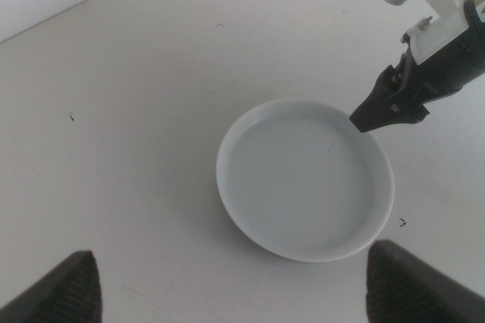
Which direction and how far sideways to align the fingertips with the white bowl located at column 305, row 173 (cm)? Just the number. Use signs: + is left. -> -8.9
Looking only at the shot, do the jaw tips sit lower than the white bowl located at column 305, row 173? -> yes
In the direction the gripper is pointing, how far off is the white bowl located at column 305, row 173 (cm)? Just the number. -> 35.5
